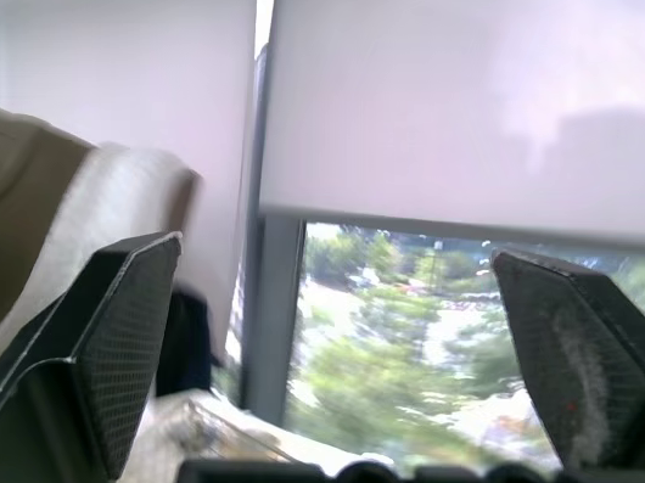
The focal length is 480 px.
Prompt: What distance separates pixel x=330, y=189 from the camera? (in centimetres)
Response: about 105.9 centimetres

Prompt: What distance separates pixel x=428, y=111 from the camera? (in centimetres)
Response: about 95.2 centimetres

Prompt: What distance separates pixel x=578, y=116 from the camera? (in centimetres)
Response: about 83.8 centimetres

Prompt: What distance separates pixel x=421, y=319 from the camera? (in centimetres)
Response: about 107.8 centimetres

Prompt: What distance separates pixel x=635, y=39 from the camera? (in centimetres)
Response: about 79.3 centimetres

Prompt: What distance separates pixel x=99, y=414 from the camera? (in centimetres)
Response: about 6.6 centimetres

